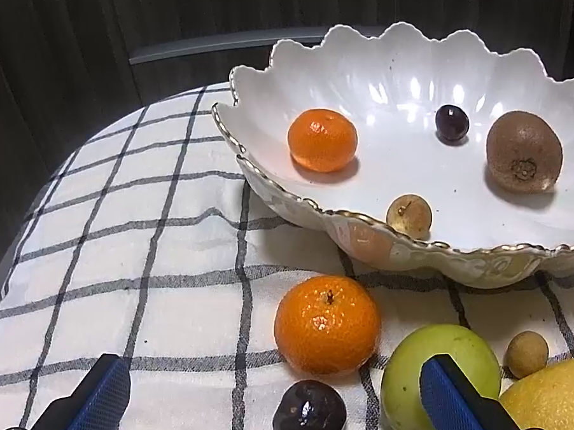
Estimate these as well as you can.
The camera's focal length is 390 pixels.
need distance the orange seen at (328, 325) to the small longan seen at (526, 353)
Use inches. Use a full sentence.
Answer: Measured point to point, the orange seen at (328, 325) and the small longan seen at (526, 353) are 3.8 in apart.
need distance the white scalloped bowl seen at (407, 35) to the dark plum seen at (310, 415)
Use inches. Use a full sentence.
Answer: Measured point to point, the white scalloped bowl seen at (407, 35) and the dark plum seen at (310, 415) are 13.3 in apart.
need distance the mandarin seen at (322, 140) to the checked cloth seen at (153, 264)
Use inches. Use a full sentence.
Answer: Measured point to point, the mandarin seen at (322, 140) and the checked cloth seen at (153, 264) are 5.2 in apart.
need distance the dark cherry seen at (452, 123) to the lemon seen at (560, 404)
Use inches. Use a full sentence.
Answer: Measured point to point, the dark cherry seen at (452, 123) and the lemon seen at (560, 404) are 9.0 in apart.
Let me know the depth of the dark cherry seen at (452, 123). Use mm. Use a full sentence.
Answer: In camera coordinates, the dark cherry seen at (452, 123) has a depth of 268 mm.
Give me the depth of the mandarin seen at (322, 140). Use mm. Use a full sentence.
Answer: From the viewpoint of this photo, the mandarin seen at (322, 140) is 243 mm away.
